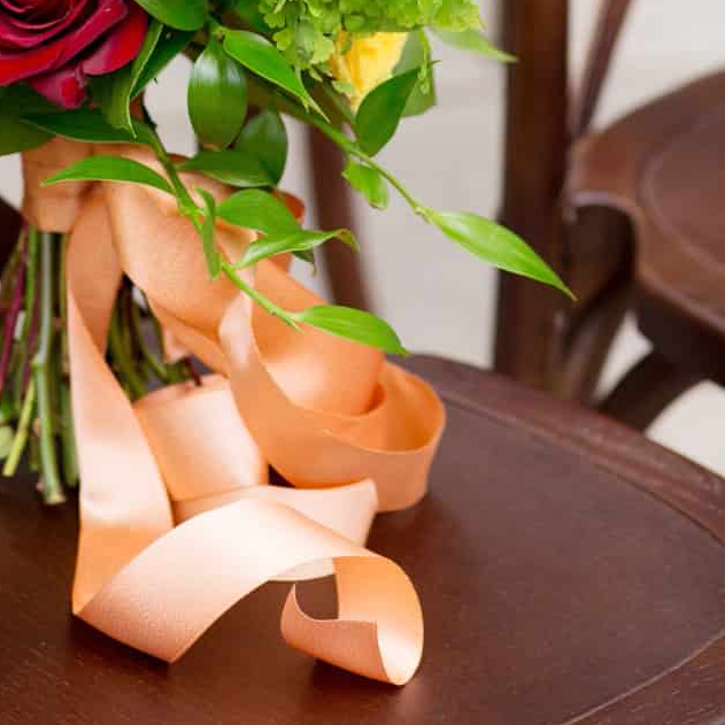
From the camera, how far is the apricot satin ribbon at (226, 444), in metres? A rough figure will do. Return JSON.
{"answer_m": 1.32}
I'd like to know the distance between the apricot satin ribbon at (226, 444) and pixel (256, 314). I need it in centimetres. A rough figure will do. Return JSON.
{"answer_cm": 6}
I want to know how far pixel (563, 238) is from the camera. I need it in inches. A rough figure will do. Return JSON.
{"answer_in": 67}
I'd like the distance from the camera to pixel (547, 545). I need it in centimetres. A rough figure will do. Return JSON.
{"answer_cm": 134}
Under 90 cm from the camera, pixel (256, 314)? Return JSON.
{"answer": false}
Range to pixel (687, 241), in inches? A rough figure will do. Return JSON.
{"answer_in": 63}
